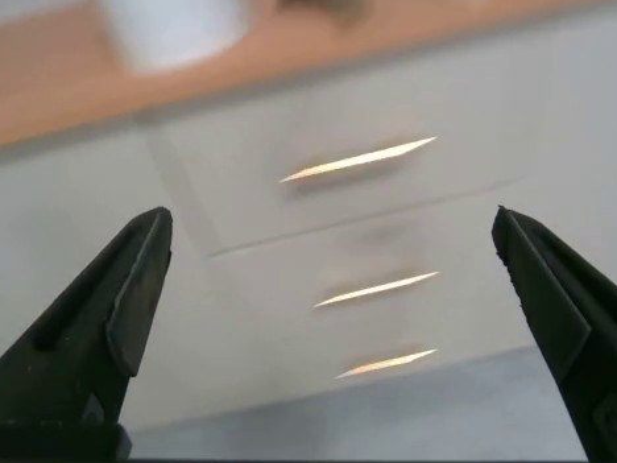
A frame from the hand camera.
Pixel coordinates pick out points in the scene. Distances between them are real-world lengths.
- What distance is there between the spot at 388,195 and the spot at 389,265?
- 5.1 inches
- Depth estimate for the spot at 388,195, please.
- 21.1 inches
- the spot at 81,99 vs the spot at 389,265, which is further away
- the spot at 389,265
